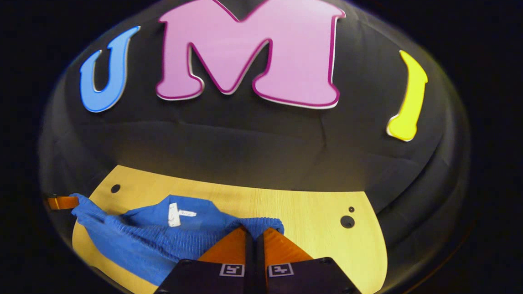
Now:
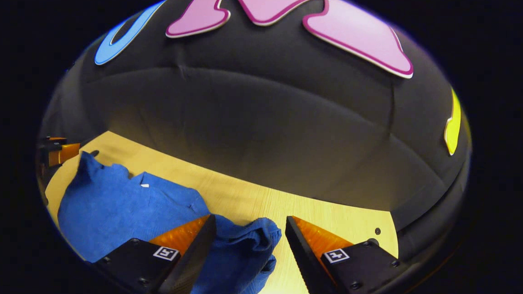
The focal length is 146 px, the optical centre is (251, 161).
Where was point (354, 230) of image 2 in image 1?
[327, 211]
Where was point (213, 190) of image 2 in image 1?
[220, 197]
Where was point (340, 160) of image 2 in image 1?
[299, 165]
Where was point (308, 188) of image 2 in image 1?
[285, 185]
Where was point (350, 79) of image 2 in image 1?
[290, 119]
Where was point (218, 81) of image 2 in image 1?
[209, 132]
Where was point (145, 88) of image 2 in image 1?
[152, 135]
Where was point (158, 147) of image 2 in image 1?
[171, 174]
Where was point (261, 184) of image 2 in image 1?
[252, 187]
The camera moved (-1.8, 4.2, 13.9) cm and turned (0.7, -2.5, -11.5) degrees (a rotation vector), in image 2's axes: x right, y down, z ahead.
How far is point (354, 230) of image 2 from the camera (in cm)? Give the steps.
Same point in image 1: (327, 211)
Lens distortion: too large to triangulate
Estimated depth ≈ 22.9 cm
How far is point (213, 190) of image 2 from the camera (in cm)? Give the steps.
Same point in image 1: (220, 197)
Lens distortion: too large to triangulate
Estimated depth ≈ 28.2 cm
